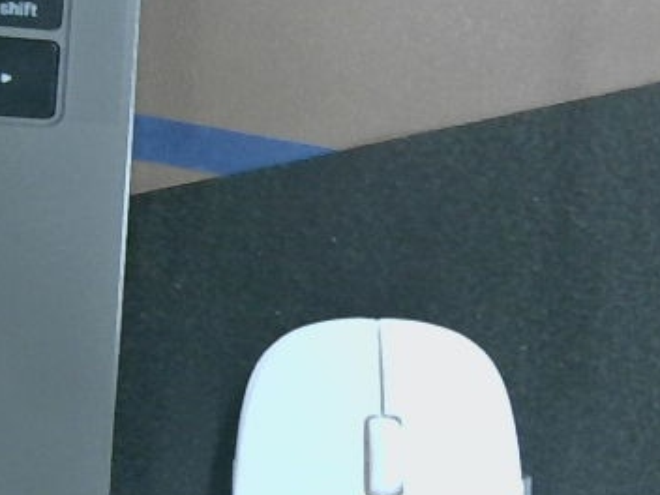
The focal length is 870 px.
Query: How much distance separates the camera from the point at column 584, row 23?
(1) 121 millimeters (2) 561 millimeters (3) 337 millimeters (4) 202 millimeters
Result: 4
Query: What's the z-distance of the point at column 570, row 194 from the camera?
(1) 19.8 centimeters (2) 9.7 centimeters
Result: 1
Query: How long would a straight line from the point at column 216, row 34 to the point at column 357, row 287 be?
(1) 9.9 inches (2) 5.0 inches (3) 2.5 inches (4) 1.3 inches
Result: 3
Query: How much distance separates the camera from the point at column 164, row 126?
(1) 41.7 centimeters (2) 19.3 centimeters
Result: 2
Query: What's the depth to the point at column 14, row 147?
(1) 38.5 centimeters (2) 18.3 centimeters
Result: 2
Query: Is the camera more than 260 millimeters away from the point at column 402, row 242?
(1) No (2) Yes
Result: 1
